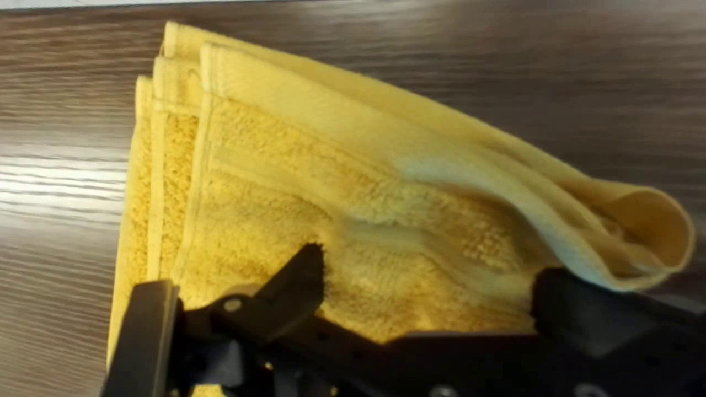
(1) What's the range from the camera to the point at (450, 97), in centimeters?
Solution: 14.7 cm
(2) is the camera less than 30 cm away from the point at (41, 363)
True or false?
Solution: true
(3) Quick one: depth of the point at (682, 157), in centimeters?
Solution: 13.2 cm
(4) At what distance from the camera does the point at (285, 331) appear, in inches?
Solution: 3.7 in
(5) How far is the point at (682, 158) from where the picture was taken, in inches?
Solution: 5.2 in
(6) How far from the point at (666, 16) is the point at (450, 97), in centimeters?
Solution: 6.7 cm
